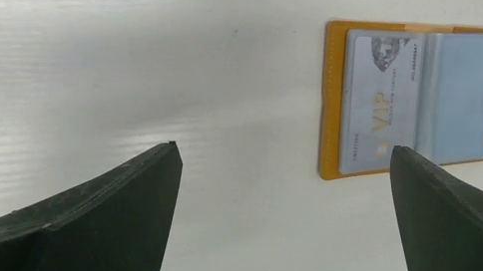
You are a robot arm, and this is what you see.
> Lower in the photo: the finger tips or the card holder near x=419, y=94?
The finger tips
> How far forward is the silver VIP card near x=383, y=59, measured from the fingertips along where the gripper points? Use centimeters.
Roughly 12.0 cm
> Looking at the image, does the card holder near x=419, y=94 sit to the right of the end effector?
Yes
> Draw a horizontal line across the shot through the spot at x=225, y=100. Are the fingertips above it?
No
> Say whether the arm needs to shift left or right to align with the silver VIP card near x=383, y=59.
Right
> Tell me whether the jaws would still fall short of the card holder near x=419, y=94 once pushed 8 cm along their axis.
Yes
